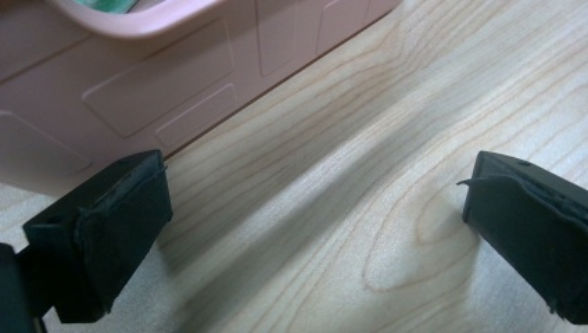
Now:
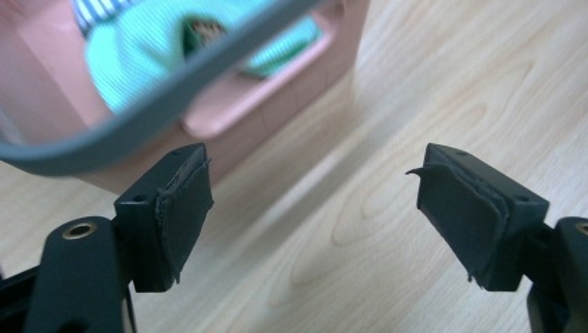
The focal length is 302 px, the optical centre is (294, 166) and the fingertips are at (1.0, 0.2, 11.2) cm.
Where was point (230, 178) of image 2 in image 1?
[193, 153]
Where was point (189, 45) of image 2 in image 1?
out of view
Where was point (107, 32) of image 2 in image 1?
out of view
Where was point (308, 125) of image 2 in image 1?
[330, 80]
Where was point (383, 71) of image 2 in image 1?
[449, 13]
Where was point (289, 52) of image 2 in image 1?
out of view
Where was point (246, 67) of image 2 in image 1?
out of view
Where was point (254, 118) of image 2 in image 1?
[238, 41]
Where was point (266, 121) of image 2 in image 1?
[263, 59]
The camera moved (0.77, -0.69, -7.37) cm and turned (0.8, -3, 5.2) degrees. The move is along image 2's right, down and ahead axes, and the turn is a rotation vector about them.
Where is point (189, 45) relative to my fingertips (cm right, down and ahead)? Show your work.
Match in image 1: out of view, so can't triangulate
Depth by eye ≈ 16.5 cm
Right of the camera = (x - centre x) * depth / focal length = (189 - 294) * 16.5 / 302 = -5.7 cm
Down from the camera = (y - centre y) * depth / focal length = (45 - 166) * 16.5 / 302 = -6.6 cm
Offset = (right, down, depth) - fingertips = (-5.7, -6.6, 16.5) - (1.0, 0.2, 11.2) = (-6.7, -6.8, 5.3) cm
If I closed now, would that point be between the fingertips? no
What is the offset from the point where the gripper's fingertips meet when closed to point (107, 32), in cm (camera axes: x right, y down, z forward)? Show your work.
Match in image 1: out of view, so can't triangulate
Depth by eye ≈ 19.0 cm
Right of the camera ≈ -11.9 cm
Down from the camera ≈ -8.5 cm
Offset = (right, down, depth) - fingertips = (-11.9, -8.5, 19.0) - (1.0, 0.2, 11.2) = (-12.9, -8.7, 7.8) cm
If I closed now, would that point be between the fingertips? no
